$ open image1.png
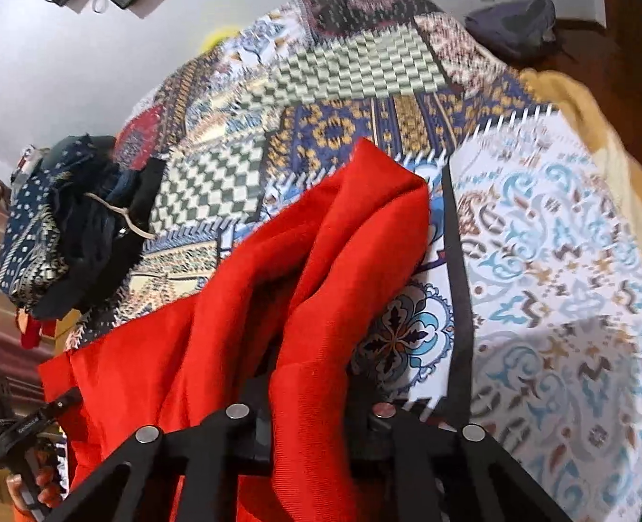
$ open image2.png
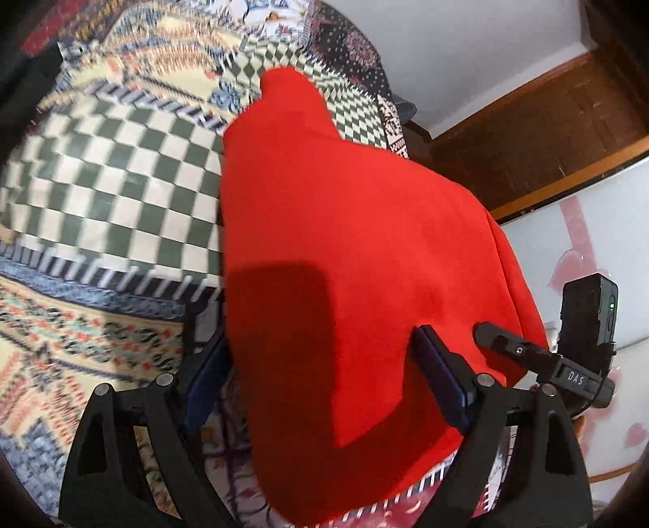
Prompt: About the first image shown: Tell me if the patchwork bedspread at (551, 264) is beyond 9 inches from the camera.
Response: No.

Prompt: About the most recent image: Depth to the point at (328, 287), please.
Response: About 3.8 inches.

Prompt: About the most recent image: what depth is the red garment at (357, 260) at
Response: About 4.0 inches.

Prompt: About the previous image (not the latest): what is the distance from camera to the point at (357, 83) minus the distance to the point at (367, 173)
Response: About 6.9 inches.

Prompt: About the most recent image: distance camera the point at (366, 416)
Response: About 3.6 inches.

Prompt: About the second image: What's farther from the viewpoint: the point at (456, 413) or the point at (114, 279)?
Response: The point at (114, 279).

